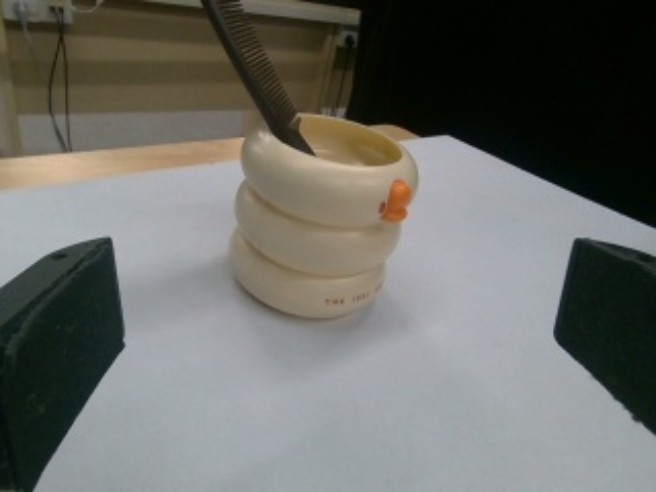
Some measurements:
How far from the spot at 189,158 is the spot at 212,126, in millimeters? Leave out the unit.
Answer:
1909
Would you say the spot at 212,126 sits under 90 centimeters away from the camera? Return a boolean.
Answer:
False
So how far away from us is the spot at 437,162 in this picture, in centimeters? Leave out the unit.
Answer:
55.7
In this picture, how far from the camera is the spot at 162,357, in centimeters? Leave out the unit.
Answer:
21.8
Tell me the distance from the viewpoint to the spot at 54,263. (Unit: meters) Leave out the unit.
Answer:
0.074
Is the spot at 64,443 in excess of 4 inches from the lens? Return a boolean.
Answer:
True
